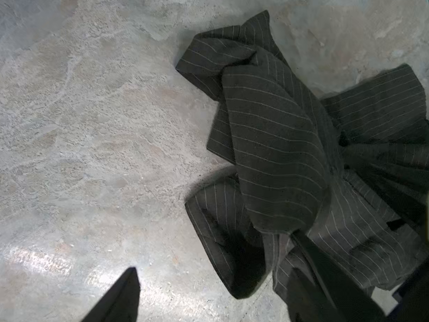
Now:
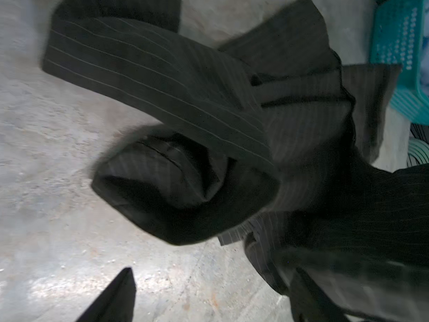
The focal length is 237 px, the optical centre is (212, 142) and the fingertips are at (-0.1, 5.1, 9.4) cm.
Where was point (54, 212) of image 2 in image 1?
[155, 215]
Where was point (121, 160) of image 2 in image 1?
[215, 191]
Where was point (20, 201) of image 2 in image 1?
[135, 199]
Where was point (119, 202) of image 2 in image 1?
[203, 232]
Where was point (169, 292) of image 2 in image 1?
[225, 321]
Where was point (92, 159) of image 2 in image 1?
[191, 178]
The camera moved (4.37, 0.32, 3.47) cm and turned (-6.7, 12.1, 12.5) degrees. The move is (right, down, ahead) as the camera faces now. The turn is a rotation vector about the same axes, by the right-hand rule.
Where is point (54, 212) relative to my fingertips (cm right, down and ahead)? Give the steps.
Same point in image 1: (155, 215)
Lens distortion: small
Without the rotation = (155, 215) rotated by (6.7, -12.1, -12.5) degrees = (117, 206)
Disparity in x = 117 - 54 = 63 px
Pixels from centre = 117 - 212 = -95 px
Depth = (focal length * move right - pixels from centre * move ahead) / disparity = (237 * 4.37 - (-95) * 3.47) / 63 = (1035.69 - (-329.65)) / 63 = 1365.34 / 63 = 21.7 cm
Right of the camera ~ -14.6 cm
Down from the camera ~ 6.0 cm
From the fingertips = (right, down, depth) - fingertips = (-14.6, 6.0, 21.7) - (-0.1, 5.1, 9.4) = (-14.5, 0.9, 12.3) cm
Between the fingers? no
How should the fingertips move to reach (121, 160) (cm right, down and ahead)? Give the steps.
Same point in image 1: (215, 191)
Lens distortion: small
Without the rotation = (215, 191) rotated by (6.7, -12.1, -12.5) degrees = (173, 167)
Disparity in x = 173 - 121 = 52 px
Pixels from centre = 173 - 212 = -39 px
Depth = (focal length * move right - pixels from centre * move ahead) / disparity = (237 * 4.37 - (-39) * 3.47) / 52 = (1035.69 - (-135.33)) / 52 = 1171.02 / 52 = 22.5 cm
Right of the camera = (x - centre x) * depth / focal length = (121 - 212) * 22.5 / 237 = -8.6 cm
Down from the camera = (y - centre y) * depth / focal length = (160 - 142) * 22.5 / 237 = 1.7 cm
From the fingertips = (right, down, depth) - fingertips = (-8.6, 1.7, 22.5) - (-0.1, 5.1, 9.4) = (-8.5, -3.4, 13.1) cm
Between the fingers? no
